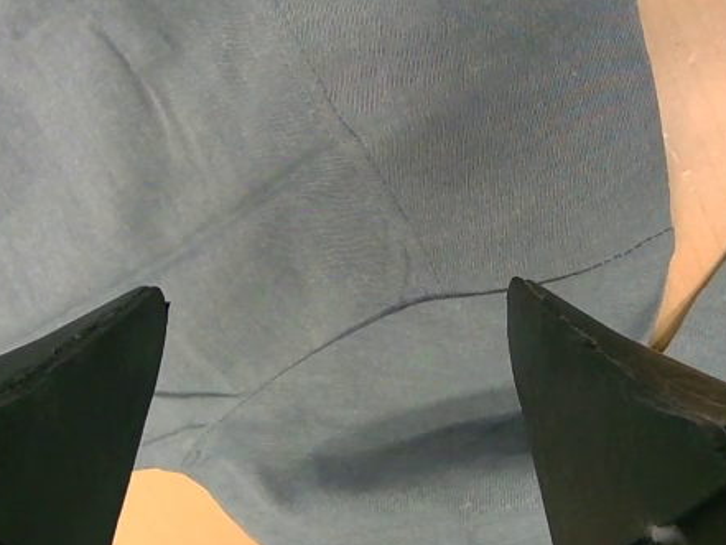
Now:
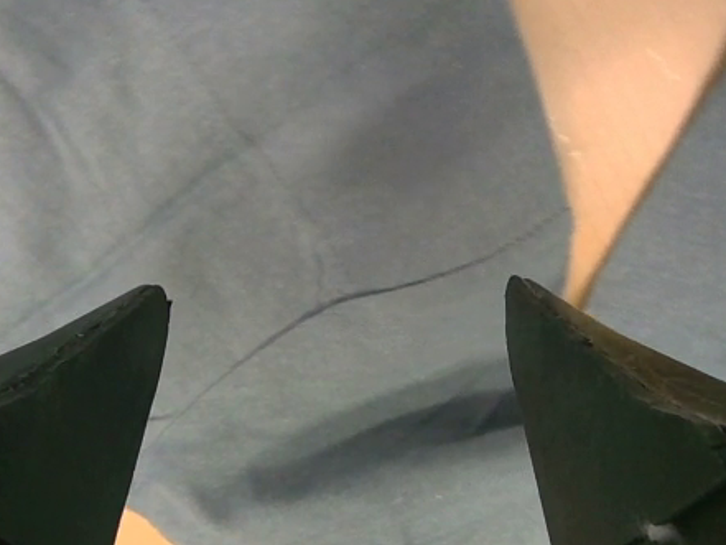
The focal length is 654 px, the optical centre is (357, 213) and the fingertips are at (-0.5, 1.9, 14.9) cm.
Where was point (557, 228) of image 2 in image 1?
[656, 248]
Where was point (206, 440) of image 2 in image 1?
[277, 422]
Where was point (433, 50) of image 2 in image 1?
[550, 55]
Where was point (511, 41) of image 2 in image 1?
[632, 53]
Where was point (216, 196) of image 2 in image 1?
[312, 184]
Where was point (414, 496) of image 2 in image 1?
[482, 502]
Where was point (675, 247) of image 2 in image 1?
out of view
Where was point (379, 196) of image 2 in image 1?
[476, 199]
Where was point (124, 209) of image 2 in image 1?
[219, 189]
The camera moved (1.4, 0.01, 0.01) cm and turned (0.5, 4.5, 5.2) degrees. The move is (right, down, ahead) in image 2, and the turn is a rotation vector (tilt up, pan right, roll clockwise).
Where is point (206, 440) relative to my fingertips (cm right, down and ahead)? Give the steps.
In image 1: (277, 422)
Lens distortion: small
Without the rotation = (277, 422) rotated by (-0.5, -4.5, -5.2) degrees = (244, 440)
Shift in x = 244 - 206 = 38 px
Pixels from centre = 244 - 357 = -113 px
Depth = (focal length * move right - pixels from centre * move ahead) / shift = (654 * 1.4 - (-113) * 0.01) / 38 = (915.6 - (-1.13)) / 38 = 916.73 / 38 = 24.1 cm
Right of the camera = (x - centre x) * depth / focal length = (206 - 357) * 24.1 / 654 = -5.6 cm
Down from the camera = (y - centre y) * depth / focal length = (440 - 213) * 24.1 / 654 = 8.4 cm
Offset = (right, down, depth) - fingertips = (-5.6, 8.4, 24.1) - (-0.5, 1.9, 14.9) = (-5.1, 6.5, 9.2) cm
Between the fingers? no
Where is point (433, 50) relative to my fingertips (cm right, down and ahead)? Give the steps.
In image 1: (550, 55)
Lens distortion: small
Without the rotation = (550, 55) rotated by (-0.5, -4.5, -5.2) degrees = (481, 50)
Shift in x = 481 - 433 = 48 px
Pixels from centre = 481 - 357 = 124 px
Depth = (focal length * move right - pixels from centre * move ahead) / shift = (654 * 1.4 - 124 * 0.01) / 48 = (915.6 - 1.24) / 48 = 914.36 / 48 = 19.0 cm
Right of the camera = (x - centre x) * depth / focal length = (433 - 357) * 19.0 / 654 = 2.2 cm
Down from the camera = (y - centre y) * depth / focal length = (50 - 213) * 19.0 / 654 = -4.7 cm
Offset = (right, down, depth) - fingertips = (2.2, -4.7, 19.0) - (-0.5, 1.9, 14.9) = (2.7, -6.6, 4.1) cm
Between the fingers? no
